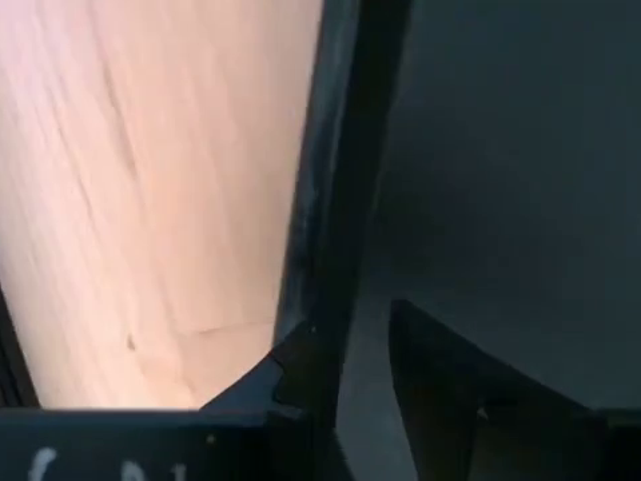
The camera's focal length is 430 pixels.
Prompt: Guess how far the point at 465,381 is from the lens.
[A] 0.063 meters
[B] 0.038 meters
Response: A

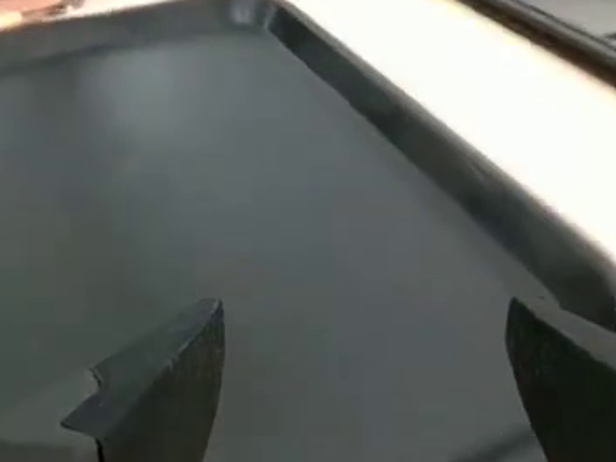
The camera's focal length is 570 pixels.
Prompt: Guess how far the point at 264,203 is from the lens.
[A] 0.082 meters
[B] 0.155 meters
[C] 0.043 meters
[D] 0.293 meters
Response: D

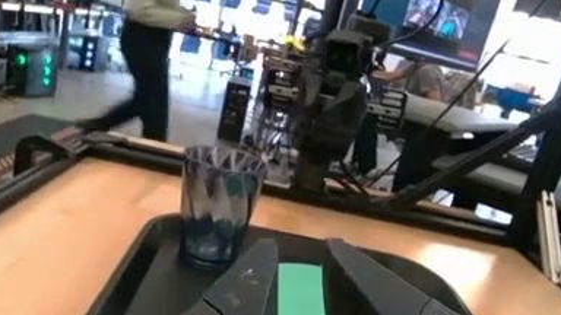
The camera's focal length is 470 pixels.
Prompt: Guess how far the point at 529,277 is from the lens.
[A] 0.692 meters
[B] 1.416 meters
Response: A

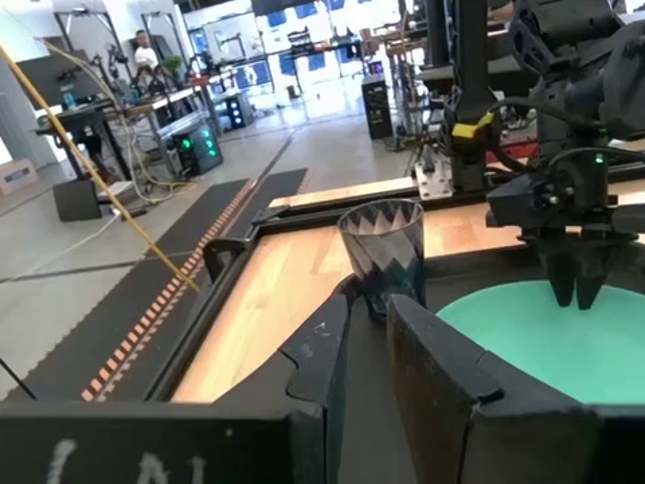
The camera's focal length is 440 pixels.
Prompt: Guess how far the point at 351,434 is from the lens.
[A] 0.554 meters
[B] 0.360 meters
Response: B

